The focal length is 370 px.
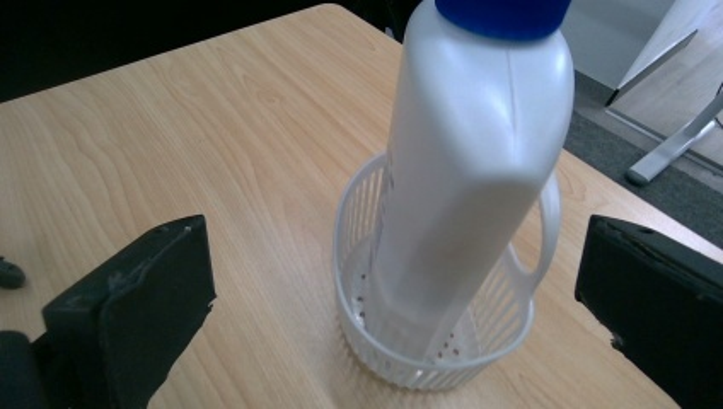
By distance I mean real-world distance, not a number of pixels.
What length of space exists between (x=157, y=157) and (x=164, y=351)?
0.335 m

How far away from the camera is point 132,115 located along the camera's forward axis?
15.39 inches

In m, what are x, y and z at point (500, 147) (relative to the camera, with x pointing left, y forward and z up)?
(-0.035, 0.092, 0.014)

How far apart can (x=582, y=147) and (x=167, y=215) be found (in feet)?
4.301

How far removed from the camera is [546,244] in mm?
160

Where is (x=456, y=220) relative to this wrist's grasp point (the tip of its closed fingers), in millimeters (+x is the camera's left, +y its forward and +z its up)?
(-20, 1, 1)

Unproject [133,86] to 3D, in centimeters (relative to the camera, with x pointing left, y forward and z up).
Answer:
(25.9, 42.1, 13.5)

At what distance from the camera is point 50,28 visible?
839 mm

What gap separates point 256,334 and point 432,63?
219mm

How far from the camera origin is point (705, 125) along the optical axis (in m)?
1.203

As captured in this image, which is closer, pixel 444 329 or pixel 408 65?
pixel 408 65

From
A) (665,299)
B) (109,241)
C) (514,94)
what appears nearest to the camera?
(665,299)

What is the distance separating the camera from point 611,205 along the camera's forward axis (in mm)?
335

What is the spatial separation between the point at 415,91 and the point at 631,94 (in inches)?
67.96

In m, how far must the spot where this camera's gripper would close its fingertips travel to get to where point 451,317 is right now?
0.086

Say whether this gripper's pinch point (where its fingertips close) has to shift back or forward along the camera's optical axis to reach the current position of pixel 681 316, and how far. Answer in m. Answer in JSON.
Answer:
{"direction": "back", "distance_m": 0.049}

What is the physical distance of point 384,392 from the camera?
23.5 centimetres

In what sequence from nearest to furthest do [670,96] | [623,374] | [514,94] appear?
1. [514,94]
2. [623,374]
3. [670,96]

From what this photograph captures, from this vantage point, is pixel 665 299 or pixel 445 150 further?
pixel 445 150

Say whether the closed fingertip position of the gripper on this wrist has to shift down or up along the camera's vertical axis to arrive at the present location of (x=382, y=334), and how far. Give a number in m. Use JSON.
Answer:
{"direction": "down", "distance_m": 0.067}

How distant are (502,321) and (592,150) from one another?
126.1 centimetres

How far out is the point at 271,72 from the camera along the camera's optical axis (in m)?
0.444

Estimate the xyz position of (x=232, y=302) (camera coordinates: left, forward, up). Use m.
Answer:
(0.093, 0.268, -0.071)

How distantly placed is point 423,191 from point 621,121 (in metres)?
1.545

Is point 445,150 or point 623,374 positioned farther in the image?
point 623,374

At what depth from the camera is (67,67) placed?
2.997 ft

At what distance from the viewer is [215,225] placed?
0.308 m
